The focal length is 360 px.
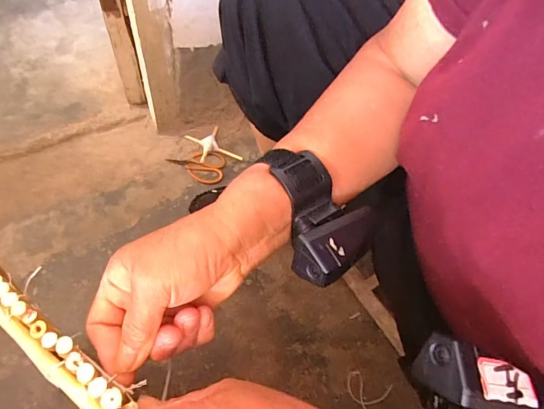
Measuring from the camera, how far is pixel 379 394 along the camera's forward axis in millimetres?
612

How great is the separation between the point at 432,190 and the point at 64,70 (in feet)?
2.906

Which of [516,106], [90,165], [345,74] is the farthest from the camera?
[90,165]

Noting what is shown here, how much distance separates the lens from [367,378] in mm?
617

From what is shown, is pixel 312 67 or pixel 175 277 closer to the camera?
pixel 175 277

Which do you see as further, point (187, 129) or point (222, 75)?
point (187, 129)

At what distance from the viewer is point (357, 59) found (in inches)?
12.48

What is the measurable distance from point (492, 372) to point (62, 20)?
1.145m

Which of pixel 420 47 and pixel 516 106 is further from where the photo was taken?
pixel 420 47

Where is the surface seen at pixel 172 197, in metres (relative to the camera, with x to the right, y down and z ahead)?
(-0.206, -0.016, 0.709)

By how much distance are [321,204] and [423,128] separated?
0.083 meters

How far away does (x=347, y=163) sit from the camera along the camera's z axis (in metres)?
0.280

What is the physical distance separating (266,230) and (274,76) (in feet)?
0.555

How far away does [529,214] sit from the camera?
21.4 centimetres

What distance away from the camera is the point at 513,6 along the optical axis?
0.188 metres

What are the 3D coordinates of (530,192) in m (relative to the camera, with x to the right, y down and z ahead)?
(0.132, -0.008, 0.212)

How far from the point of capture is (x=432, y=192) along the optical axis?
10.20 inches

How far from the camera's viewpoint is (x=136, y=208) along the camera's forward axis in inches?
27.18

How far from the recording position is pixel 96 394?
18.8 centimetres

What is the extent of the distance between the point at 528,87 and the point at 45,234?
2.345 ft

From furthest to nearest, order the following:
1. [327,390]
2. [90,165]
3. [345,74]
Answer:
[90,165], [327,390], [345,74]

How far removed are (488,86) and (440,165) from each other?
53 millimetres

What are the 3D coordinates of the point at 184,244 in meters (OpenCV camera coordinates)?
(-0.054, 0.024, 0.214)
